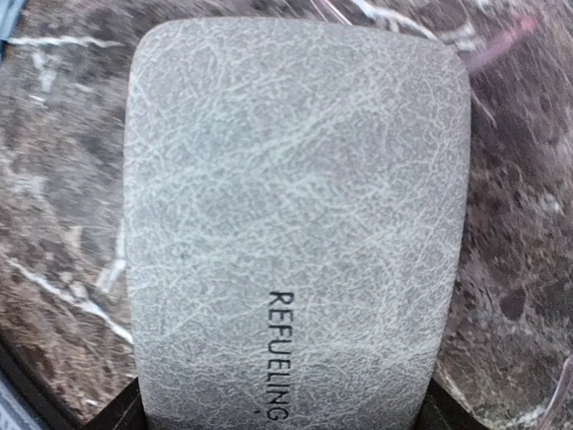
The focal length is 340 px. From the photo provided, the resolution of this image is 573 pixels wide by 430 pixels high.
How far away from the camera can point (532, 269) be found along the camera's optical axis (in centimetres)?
14.2

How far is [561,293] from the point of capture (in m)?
0.138

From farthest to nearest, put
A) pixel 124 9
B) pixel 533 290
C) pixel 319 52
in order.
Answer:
pixel 124 9 > pixel 533 290 > pixel 319 52

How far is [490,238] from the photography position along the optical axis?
0.146m

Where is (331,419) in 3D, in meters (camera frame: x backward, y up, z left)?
(-0.064, -0.044, -0.010)

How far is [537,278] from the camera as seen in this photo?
0.141 meters

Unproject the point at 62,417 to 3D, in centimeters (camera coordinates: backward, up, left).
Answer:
(-19.1, -15.9, 17.3)

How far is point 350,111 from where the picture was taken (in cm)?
5.4

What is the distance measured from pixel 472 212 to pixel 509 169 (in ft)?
0.100

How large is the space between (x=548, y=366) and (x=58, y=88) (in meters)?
0.355

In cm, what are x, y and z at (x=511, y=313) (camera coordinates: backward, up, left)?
(-14.3, -5.1, -11.6)

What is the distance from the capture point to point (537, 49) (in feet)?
0.452

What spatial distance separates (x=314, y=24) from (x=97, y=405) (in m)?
0.251

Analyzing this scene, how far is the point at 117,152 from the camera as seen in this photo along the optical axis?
0.177m

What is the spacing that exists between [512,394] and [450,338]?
59 mm

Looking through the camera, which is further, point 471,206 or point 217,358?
point 471,206

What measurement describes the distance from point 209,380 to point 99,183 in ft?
0.520

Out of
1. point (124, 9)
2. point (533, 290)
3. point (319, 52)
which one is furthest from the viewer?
point (124, 9)

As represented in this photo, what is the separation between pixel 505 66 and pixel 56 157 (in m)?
0.274

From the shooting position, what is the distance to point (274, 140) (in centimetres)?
5.4

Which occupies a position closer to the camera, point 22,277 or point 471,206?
point 471,206

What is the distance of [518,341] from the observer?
142mm

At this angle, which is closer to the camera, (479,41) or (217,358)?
(217,358)
